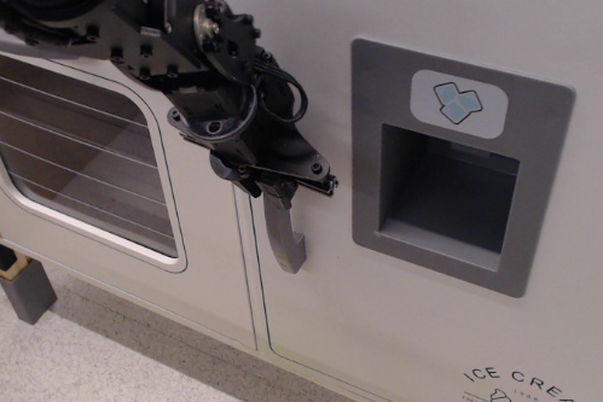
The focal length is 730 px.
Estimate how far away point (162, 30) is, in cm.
26.9
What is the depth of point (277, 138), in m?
0.399
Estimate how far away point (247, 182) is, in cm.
45.2
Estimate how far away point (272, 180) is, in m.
0.409
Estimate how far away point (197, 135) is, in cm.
35.9
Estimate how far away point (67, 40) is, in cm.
27.3
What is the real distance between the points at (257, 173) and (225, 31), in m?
0.158
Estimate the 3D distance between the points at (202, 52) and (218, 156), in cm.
12.3
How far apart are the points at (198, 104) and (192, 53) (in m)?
0.047
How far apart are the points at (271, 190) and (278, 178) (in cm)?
1.4
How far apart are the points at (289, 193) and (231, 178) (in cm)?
3.9
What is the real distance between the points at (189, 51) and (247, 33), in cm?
5.5
